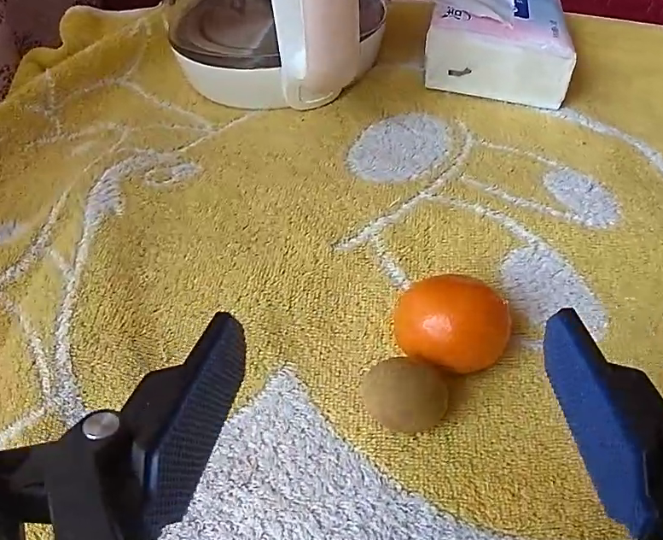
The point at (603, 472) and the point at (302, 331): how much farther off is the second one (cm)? 12.9 cm
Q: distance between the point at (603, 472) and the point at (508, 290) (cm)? 14.0 cm
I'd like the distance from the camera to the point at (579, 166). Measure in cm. 25.5 cm
